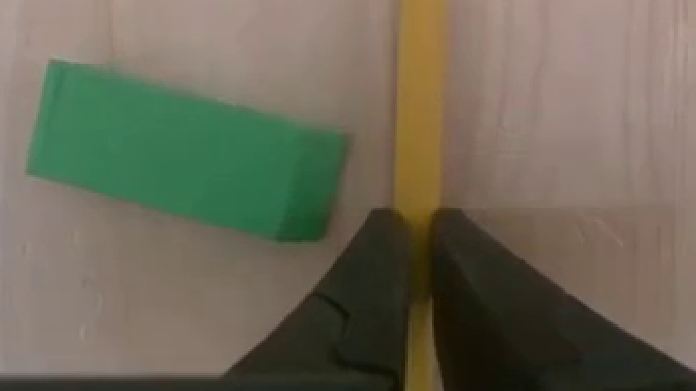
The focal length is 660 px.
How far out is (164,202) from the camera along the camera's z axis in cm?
10.3

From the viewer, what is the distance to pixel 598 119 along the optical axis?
10.1 cm

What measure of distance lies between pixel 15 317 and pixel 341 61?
7.1 cm

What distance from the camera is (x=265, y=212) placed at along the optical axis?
0.336 ft

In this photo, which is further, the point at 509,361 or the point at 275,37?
the point at 275,37

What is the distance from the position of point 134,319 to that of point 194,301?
1.1 centimetres

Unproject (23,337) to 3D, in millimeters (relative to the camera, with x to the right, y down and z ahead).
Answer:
(-55, 24, 115)

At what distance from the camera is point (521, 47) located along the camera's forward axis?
0.325 ft

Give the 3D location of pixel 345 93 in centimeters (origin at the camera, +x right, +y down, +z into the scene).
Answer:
(0.0, -1.6, 10.3)

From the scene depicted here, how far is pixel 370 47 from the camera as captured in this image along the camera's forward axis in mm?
101

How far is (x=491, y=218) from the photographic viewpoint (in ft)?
0.341

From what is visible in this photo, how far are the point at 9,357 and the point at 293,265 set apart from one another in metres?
0.052

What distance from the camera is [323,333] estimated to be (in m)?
0.066

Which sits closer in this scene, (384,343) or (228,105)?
(384,343)

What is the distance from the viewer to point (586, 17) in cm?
9.8

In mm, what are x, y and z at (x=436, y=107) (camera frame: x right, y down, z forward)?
(14, -14, 101)

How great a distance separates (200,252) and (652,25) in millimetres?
81

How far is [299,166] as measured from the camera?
0.102m

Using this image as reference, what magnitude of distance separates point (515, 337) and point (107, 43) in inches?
3.04

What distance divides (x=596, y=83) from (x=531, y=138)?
0.52 inches

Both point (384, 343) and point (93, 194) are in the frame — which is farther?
point (93, 194)
